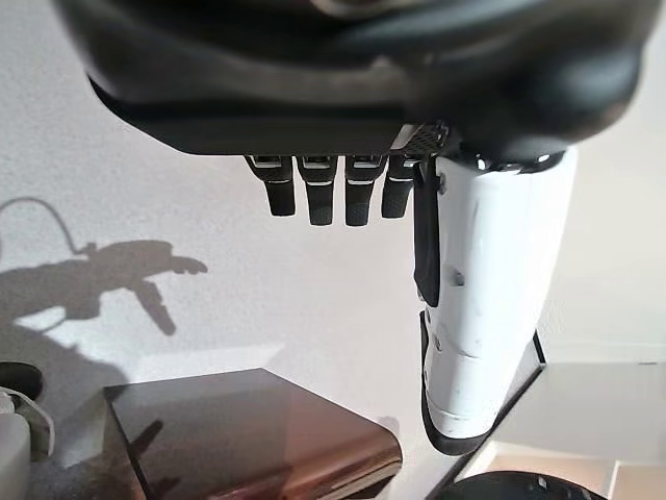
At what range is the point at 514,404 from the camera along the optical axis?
1.338 meters

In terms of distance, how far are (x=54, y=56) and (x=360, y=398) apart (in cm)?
93.6

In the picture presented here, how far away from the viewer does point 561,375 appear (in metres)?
1.480

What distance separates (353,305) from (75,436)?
23.31 inches

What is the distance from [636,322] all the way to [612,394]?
38.2cm

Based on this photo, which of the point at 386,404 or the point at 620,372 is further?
the point at 620,372

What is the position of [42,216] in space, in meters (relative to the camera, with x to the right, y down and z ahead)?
(-0.465, -0.045, 0.521)

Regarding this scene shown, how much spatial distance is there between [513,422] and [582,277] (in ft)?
2.440

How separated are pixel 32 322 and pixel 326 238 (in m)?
0.584

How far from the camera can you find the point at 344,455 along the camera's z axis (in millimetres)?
361

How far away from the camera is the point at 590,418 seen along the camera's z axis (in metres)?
1.111

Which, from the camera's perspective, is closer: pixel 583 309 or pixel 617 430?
pixel 617 430

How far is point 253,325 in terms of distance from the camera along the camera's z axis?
2.300 feet

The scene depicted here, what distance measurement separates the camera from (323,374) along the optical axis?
783 mm

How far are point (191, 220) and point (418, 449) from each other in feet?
2.751

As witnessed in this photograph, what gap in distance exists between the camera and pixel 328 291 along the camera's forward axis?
84.8cm

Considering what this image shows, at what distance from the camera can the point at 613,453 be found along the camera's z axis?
2.992 feet

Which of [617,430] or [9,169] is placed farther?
[617,430]

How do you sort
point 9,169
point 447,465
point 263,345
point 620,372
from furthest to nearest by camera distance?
point 620,372 > point 447,465 > point 263,345 > point 9,169

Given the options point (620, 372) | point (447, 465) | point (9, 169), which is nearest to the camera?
point (9, 169)

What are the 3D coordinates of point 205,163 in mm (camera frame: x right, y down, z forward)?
(-289, -174, 713)

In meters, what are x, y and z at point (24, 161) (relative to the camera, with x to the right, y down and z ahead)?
(-0.497, -0.130, 0.524)

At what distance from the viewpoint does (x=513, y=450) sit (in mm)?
1028
